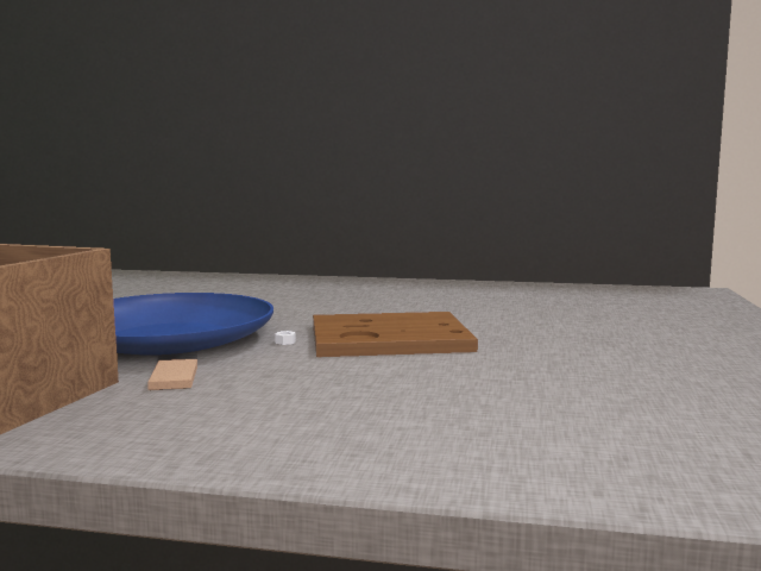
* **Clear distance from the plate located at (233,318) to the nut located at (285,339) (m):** 0.013
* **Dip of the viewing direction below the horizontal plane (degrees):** 10
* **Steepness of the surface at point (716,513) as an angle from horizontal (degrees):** 0
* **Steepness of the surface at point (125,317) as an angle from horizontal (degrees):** 27
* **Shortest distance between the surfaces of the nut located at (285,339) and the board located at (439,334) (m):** 0.017
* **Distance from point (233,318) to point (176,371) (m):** 0.181
